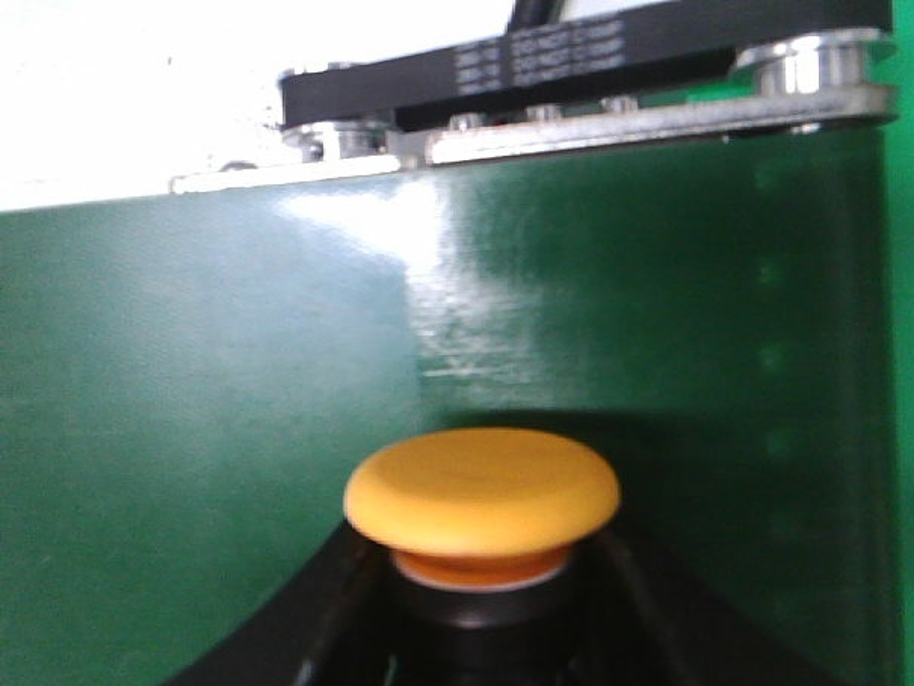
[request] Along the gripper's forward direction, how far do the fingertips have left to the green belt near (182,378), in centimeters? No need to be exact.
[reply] 3
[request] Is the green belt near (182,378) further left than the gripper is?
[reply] yes
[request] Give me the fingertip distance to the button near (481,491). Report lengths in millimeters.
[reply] 29
